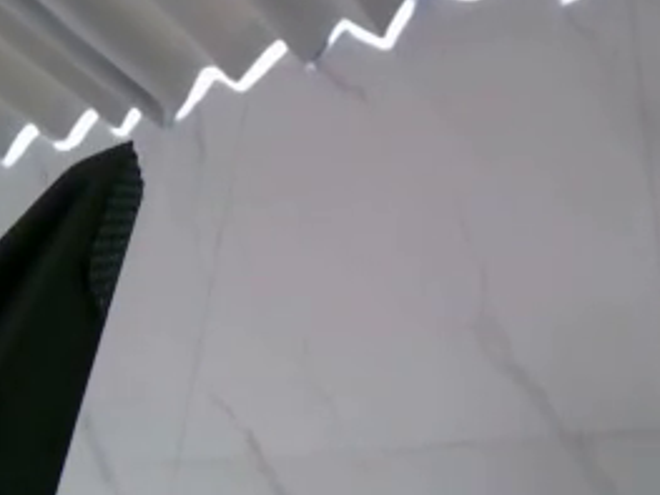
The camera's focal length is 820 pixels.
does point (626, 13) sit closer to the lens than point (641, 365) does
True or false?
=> false
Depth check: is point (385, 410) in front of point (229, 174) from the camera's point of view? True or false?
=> true
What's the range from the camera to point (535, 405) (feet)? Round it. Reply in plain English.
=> Looks like 4 ft.
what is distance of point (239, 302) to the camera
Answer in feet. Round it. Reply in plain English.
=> 5 ft, roughly.
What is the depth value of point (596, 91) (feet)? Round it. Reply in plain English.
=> Looks like 4 ft.
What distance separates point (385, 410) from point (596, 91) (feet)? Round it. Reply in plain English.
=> Estimated: 2 ft.
